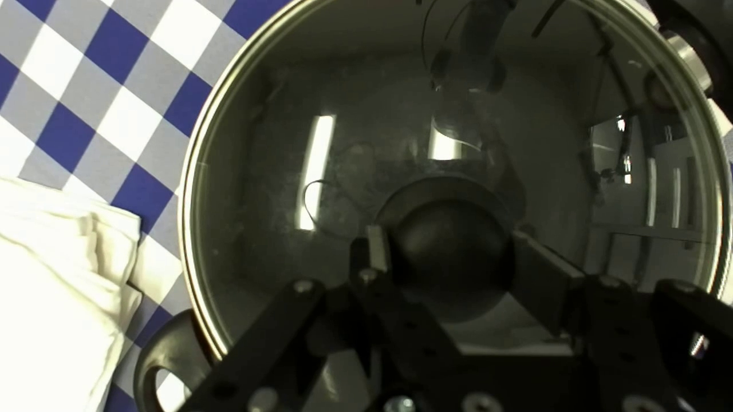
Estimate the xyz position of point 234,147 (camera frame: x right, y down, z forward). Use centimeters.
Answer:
(-6.5, -2.9, 20.6)

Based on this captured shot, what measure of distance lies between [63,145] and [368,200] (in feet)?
0.951

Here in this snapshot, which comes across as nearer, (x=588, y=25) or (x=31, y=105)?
(x=588, y=25)

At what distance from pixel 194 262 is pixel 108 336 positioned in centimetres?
17.3

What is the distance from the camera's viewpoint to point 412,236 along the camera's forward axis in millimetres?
152

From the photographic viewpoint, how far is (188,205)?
8.00 inches

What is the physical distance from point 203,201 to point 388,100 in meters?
0.103

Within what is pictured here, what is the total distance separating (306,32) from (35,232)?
0.286 meters

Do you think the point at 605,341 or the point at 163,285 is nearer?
the point at 605,341

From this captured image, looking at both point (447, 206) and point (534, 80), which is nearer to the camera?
point (447, 206)

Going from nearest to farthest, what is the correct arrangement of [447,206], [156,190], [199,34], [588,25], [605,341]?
[605,341] → [447,206] → [588,25] → [199,34] → [156,190]

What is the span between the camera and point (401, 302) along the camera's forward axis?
10.8 centimetres

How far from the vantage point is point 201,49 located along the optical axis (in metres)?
0.317

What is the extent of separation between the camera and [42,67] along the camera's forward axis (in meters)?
0.338

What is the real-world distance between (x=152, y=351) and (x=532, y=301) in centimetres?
22.3

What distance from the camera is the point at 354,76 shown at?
0.200m

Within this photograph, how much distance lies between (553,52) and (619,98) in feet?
0.117

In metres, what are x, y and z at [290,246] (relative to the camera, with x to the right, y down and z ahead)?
(-0.039, 0.020, 0.213)

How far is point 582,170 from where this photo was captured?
0.195m

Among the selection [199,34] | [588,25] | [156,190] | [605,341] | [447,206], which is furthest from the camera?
[156,190]

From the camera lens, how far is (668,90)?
18.0 cm

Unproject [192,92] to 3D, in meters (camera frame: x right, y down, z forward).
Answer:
(-0.134, -0.088, 0.323)

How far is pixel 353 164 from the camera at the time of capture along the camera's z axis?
205 millimetres
